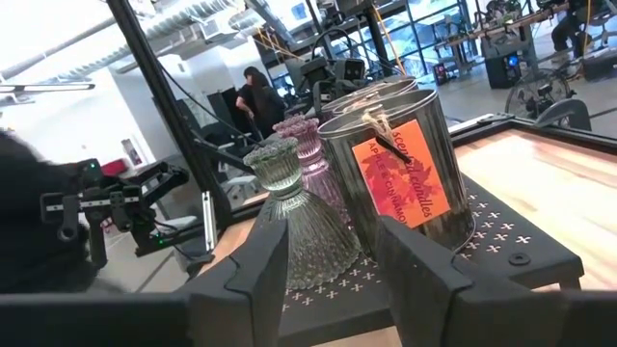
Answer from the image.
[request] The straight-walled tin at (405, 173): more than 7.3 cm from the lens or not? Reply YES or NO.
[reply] YES
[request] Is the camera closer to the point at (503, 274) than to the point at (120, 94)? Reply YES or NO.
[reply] YES
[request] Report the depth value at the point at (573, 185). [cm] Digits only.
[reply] 42.5
